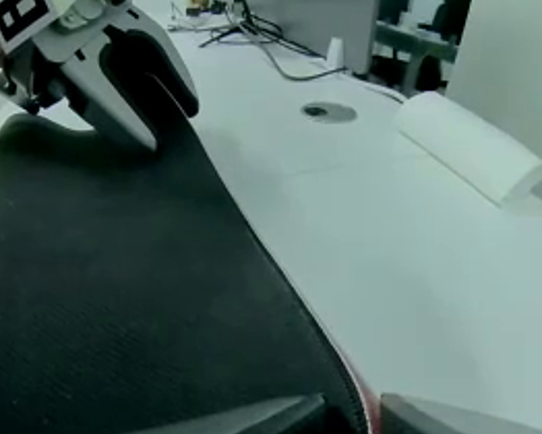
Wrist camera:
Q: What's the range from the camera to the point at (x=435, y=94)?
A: 0.293 m
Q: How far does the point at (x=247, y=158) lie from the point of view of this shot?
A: 0.278 m
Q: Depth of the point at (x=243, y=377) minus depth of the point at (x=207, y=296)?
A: -0.028 m
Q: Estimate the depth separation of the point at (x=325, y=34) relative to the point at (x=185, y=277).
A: 0.358 m
